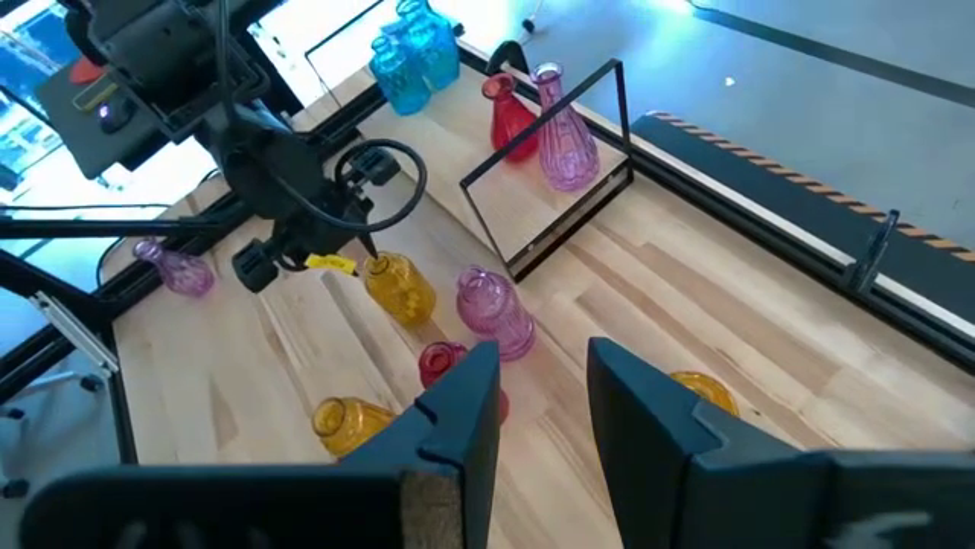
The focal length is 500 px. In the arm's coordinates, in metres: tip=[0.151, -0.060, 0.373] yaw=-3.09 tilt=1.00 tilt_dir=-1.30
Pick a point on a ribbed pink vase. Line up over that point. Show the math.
Ribbed pink vase: at (495, 317)
Spot straight below the gripper: (656, 548)
Offset right in the image ≈ -0.114 m
Offset up in the image ≈ 0.193 m
Image right, in the arm's axes = (cos(yaw), sin(yaw)) = (cos(-3.09), sin(-3.09)) = (-0.999, -0.052)
Image up, in the arm's axes = (-sin(yaw), cos(yaw)) = (0.052, -0.999)
Move = offset right × image right + offset up × image up = -0.114 × (-0.999, -0.052) + 0.193 × (0.052, -0.999) = (0.124, -0.187) m
Goal = tip + move = (0.151, -0.060) + (0.124, -0.187) = (0.275, -0.247) m
Distance to move = √(0.124² + (-0.187)²) = 0.224 m
Lined up before the move (within 0.02 m)? 0.224 ≥ 0.02, so no
